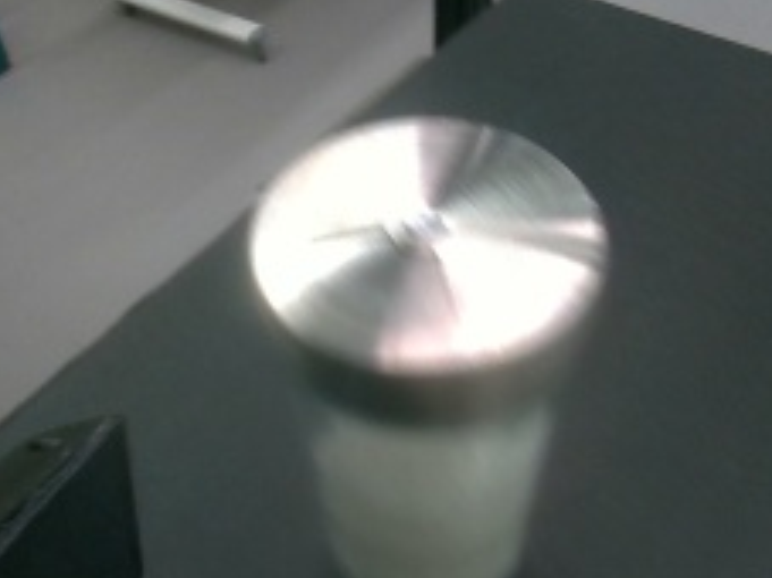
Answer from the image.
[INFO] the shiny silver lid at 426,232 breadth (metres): 0.056
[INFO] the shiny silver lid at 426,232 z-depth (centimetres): 11.7
